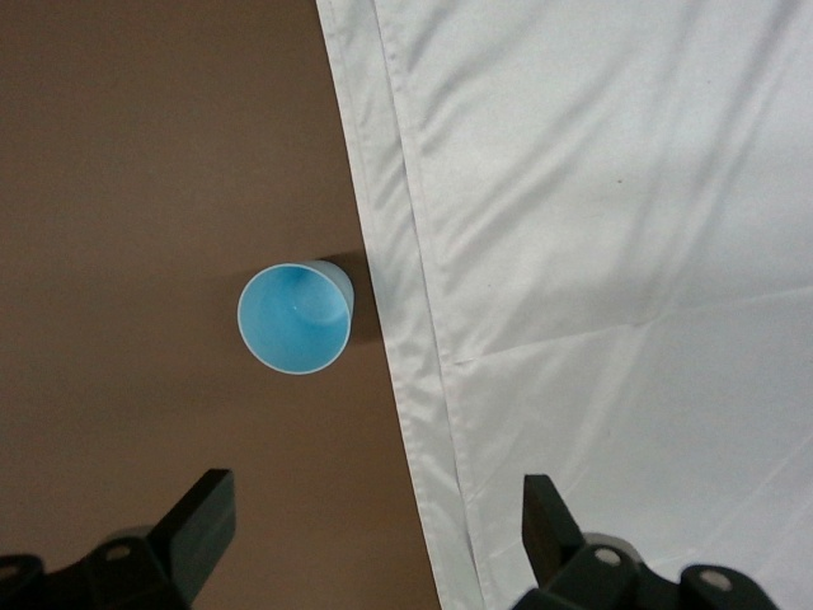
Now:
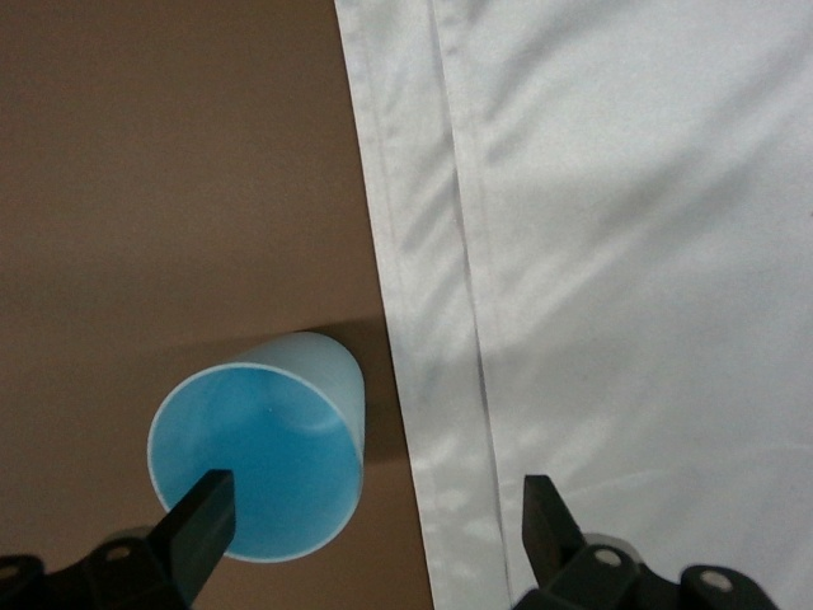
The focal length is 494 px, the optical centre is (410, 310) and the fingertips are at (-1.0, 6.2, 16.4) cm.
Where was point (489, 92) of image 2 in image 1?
[421, 112]
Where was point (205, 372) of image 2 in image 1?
[268, 270]
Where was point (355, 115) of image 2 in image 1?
[343, 127]
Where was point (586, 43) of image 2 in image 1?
[477, 82]
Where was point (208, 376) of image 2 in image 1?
[266, 278]
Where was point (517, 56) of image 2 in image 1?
[437, 91]
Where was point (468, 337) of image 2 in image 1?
[415, 260]
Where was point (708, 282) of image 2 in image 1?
[558, 224]
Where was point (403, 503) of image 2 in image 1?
[380, 369]
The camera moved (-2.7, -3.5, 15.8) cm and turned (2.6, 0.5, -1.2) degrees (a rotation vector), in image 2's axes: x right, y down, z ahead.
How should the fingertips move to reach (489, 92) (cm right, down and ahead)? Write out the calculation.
Match in image 1: (421, 112)
Lens distortion: small
Without the rotation = (421, 112) rotated by (-2.6, -0.5, 1.2) degrees = (420, 138)
Shift in x = 420 − 489 = -69 px
Pixels from centre = 420 − 410 = 10 px
Depth = (focal length × move right − pixels from centre × move ahead) ÷ shift = (494 × (-2.7) − 10 × 15.8) ÷ (-69) = (-1333.8 − 158) ÷ (-69) = -1491.8 ÷ (-69) = 21.6 cm
Right of the camera = (x − centre x) × depth ÷ focal length = (489 − 410) × 21.6 ÷ 494 = 3.5 cm
Down from the camera = (y − centre y) × depth ÷ focal length = (92 − 310) × 21.6 ÷ 494 = -9.5 cm
From the fingertips = (right, down, depth) − fingertips = (3.5, -9.5, 21.6) − (-1.0, 6.2, 16.4) = (4.5, -15.7, 5.2) cm
Between the fingers? no
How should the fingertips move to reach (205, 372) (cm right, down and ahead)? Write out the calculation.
Match in image 1: (268, 270)
Lens distortion: small
Without the rotation = (268, 270) rotated by (-2.6, -0.5, 1.2) degrees = (264, 289)
Shift in y = 289 − 372 = -83 px
Pixels from centre = 289 − 310 = -21 px
Depth = (focal length × move down − pixels from centre × move ahead) ÷ shift = (494 × (-3.5) − (-21) × 15.8) ÷ (-83) = (-1729 − (-331.8)) ÷ (-83) = -1397.2 ÷ (-83) = 16.8 cm
Right of the camera = (x − centre x) × depth ÷ focal length = (205 − 410) × 16.8 ÷ 494 = -7.0 cm
Down from the camera = (y − centre y) × depth ÷ focal length = (372 − 310) × 16.8 ÷ 494 = 2.1 cm
From the fingertips = (right, down, depth) − fingertips = (-7.0, 2.1, 16.8) − (-1.0, 6.2, 16.4) = (-6.0, -4.1, 0.4) cm
Between the fingers? no
